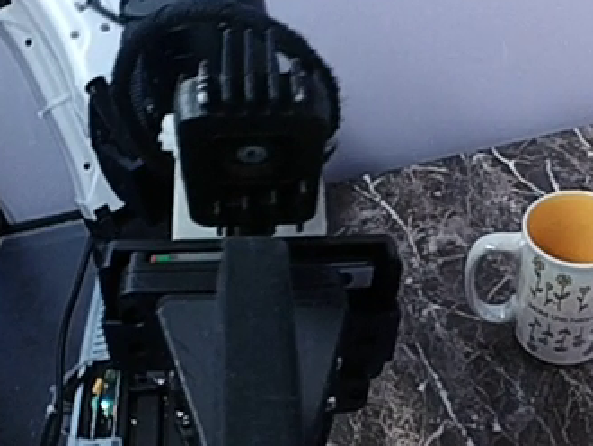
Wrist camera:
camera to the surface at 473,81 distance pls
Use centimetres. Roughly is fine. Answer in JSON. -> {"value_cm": 73}
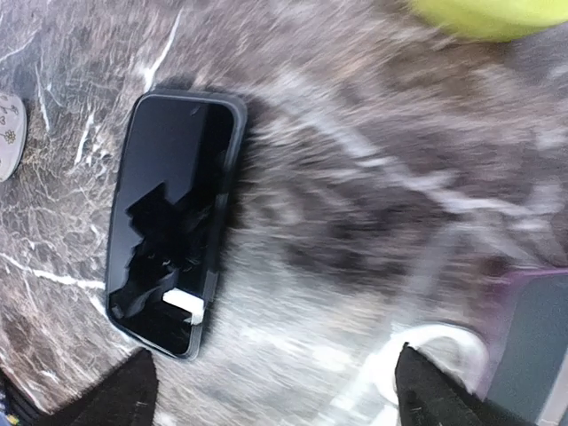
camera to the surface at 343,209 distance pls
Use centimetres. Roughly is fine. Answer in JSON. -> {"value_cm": 15}
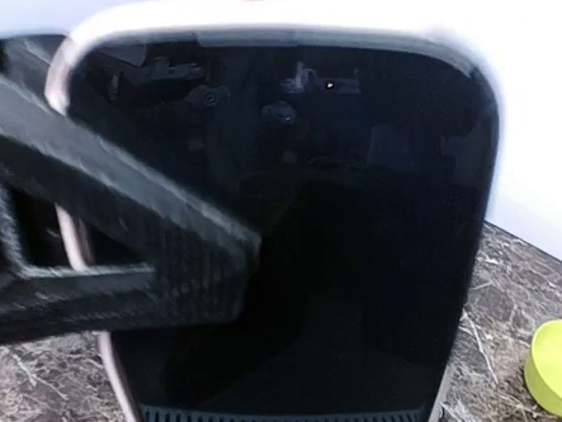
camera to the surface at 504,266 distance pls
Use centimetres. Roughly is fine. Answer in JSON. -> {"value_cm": 54}
